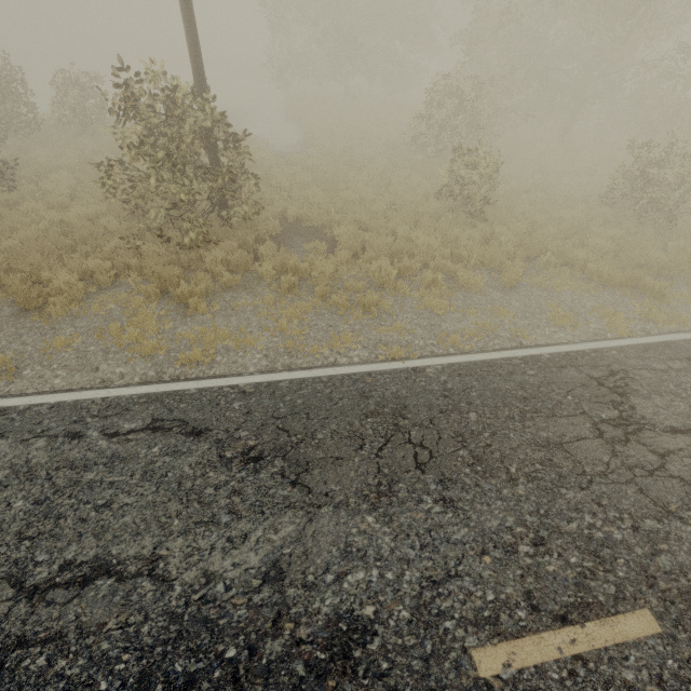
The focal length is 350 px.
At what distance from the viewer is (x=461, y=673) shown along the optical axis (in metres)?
2.83

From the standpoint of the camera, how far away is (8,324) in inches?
248

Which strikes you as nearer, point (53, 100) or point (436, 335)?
point (436, 335)

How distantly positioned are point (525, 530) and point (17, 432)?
622 centimetres

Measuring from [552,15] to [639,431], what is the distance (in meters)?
23.0

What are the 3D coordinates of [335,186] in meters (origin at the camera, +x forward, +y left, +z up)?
(12.00, 0.36, 5.53)

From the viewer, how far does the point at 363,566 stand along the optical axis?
133 inches

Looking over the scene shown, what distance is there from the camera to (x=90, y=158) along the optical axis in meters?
13.3

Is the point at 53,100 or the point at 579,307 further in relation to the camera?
the point at 53,100

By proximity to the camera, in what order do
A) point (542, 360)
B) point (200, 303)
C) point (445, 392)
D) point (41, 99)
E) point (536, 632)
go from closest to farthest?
point (536, 632), point (445, 392), point (542, 360), point (200, 303), point (41, 99)

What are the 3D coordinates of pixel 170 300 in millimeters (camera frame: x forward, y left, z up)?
(7043, 3577, 913)

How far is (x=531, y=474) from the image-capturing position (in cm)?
419

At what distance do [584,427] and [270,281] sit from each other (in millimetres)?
6305

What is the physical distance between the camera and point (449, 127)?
48.0 feet

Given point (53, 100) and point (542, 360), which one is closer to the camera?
point (542, 360)

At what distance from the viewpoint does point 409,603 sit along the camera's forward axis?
317cm

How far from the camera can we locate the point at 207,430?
14.9ft

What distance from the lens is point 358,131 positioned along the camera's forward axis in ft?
60.4

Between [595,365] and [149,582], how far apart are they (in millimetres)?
6825

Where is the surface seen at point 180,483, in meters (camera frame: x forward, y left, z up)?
(3.96, 1.89, -1.58)

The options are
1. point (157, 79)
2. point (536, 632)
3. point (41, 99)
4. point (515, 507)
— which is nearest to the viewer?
point (536, 632)

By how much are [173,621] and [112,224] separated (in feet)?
30.8
